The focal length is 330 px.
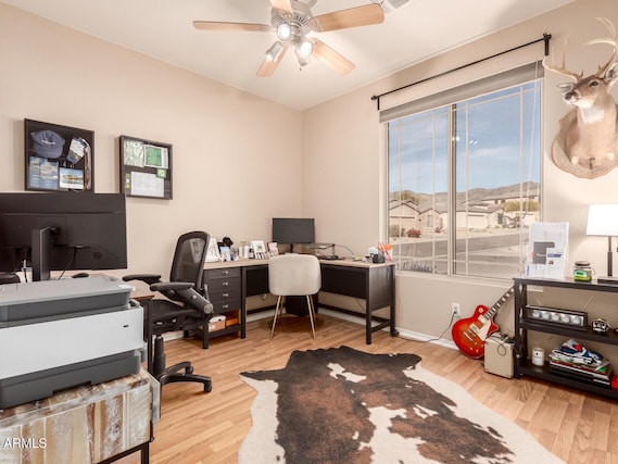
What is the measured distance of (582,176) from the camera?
242 centimetres

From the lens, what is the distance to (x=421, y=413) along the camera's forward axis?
6.60ft

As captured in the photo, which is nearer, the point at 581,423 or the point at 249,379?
the point at 581,423

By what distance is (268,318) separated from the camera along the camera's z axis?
4245mm

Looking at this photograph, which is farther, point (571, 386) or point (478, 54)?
point (478, 54)

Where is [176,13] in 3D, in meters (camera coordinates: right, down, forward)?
(-1.07, -1.77, 2.68)

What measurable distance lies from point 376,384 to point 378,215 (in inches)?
77.4

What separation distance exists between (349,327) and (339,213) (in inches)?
56.3

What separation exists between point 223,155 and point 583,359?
12.6 feet

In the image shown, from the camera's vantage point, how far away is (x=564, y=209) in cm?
250

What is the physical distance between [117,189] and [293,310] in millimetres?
2440

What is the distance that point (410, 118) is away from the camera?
360cm

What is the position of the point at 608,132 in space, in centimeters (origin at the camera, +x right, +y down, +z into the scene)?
(210, -70, 224)

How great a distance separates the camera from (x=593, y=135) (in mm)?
2295

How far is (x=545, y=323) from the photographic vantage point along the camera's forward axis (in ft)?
7.78

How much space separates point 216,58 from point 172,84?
559mm

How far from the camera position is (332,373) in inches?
102

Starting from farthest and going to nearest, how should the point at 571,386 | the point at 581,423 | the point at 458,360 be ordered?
the point at 458,360 → the point at 571,386 → the point at 581,423

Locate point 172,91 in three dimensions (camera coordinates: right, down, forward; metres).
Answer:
(-1.44, -1.48, 3.48)

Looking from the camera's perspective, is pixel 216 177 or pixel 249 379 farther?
pixel 216 177

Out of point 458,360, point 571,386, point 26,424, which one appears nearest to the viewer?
point 26,424

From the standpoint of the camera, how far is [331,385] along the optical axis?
2397 millimetres

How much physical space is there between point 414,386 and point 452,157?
2188 mm
